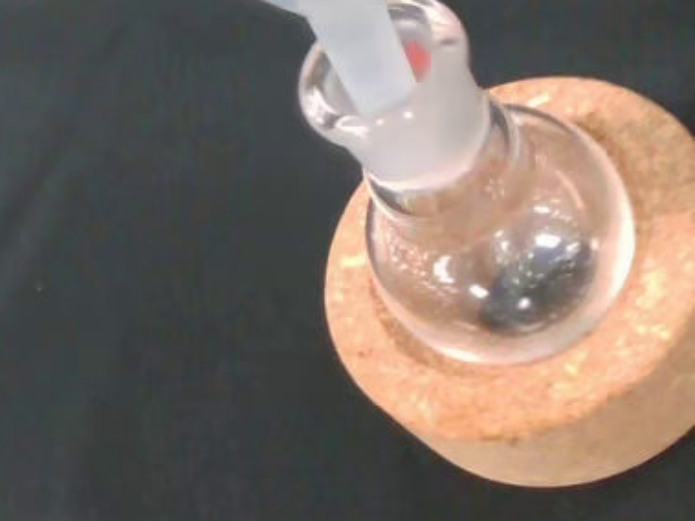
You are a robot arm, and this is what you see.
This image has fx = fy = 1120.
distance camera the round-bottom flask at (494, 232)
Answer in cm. about 20.0 cm
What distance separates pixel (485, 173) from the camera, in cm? about 19.5 cm
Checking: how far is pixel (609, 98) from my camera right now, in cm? about 22.0 cm
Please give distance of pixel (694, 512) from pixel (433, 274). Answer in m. about 0.064 m
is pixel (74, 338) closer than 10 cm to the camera no
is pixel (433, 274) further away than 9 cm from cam yes
